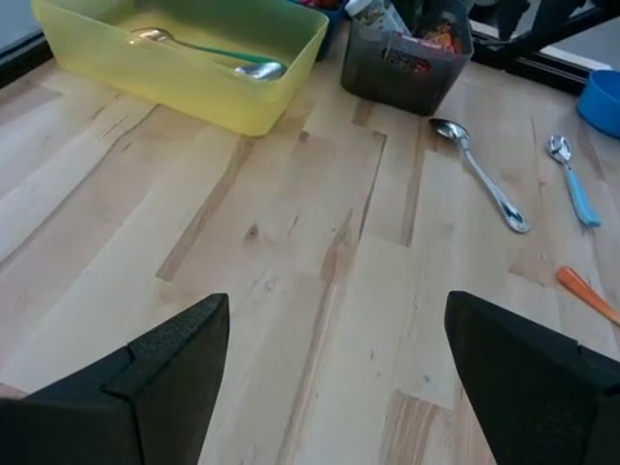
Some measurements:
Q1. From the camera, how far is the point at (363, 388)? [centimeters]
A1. About 26.7 centimeters.

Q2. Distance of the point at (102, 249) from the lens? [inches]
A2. About 11.5 inches.

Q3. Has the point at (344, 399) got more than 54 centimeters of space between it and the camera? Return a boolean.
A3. False

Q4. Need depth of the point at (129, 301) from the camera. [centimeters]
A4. About 27.2 centimeters.

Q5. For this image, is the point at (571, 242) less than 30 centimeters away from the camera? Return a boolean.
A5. False

